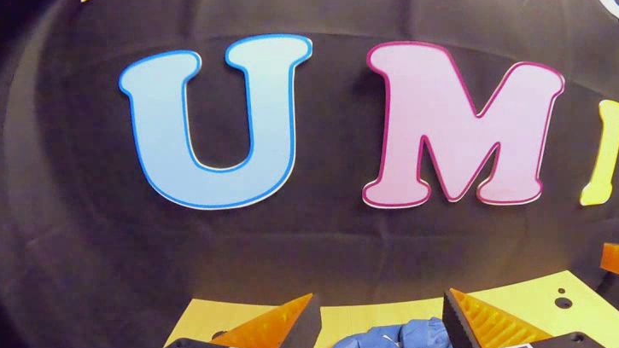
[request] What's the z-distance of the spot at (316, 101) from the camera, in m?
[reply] Seen from the camera, the spot at (316, 101) lies at a depth of 0.479 m.
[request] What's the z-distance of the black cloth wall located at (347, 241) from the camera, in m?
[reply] Seen from the camera, the black cloth wall located at (347, 241) lies at a depth of 0.577 m.
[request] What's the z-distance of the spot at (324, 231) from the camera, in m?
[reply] Seen from the camera, the spot at (324, 231) lies at a depth of 0.573 m.
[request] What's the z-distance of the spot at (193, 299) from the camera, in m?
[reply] Seen from the camera, the spot at (193, 299) lies at a depth of 0.686 m.
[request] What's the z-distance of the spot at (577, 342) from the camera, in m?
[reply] Seen from the camera, the spot at (577, 342) lies at a depth of 0.039 m.
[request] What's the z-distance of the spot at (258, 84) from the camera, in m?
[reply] Seen from the camera, the spot at (258, 84) lies at a depth of 0.465 m.
